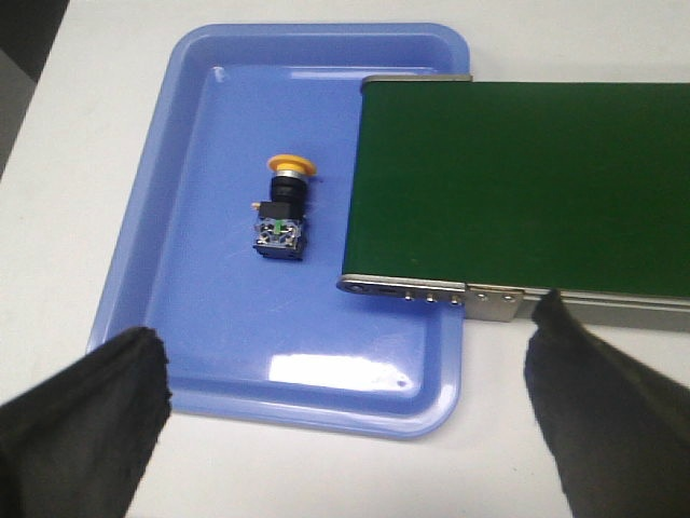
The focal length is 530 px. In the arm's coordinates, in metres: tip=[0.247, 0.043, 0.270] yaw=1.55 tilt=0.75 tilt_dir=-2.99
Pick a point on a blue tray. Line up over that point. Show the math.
Blue tray: pixel (270, 344)
Where the gripper would land: (390, 428)
Gap right in the image ~ -0.088 m
Gap up in the image ~ 0.056 m
Image right, in the arm's axes = (cos(yaw), sin(yaw)) = (cos(1.55), sin(1.55)) = (0.021, 1.000)
Image up, in the arm's axes = (-sin(yaw), cos(yaw)) = (-1.000, 0.021)
Move = gap right * image right + gap up * image up = -0.088 * (0.021, 1.000) + 0.056 * (-1.000, 0.021) = (-0.058, -0.087) m
Target = tip + move = (0.247, 0.043) + (-0.058, -0.087) = (0.189, -0.044) m
Distance to move = sqrt((-0.058)**2 + (-0.087)**2) = 0.105 m
Lined up before moving (within 0.02 m)? 0.105 >= 0.02, so no
